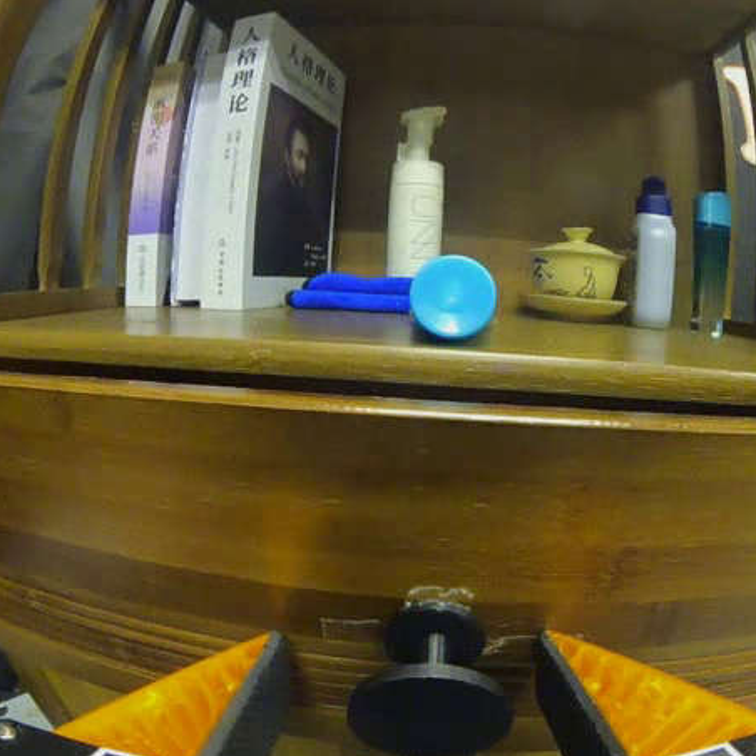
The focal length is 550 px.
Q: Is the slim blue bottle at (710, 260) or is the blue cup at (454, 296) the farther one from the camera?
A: The slim blue bottle is the more distant one.
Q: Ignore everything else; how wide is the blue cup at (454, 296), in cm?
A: Around 3.1 centimetres across.
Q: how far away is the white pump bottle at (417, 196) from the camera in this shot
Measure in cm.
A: It's about 40.3 centimetres away.
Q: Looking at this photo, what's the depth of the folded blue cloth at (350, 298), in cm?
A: 37.1 centimetres or so.
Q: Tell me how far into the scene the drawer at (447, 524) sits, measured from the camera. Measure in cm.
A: Approximately 13.3 centimetres.
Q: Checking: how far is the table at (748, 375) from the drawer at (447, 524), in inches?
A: About 5.3 inches.
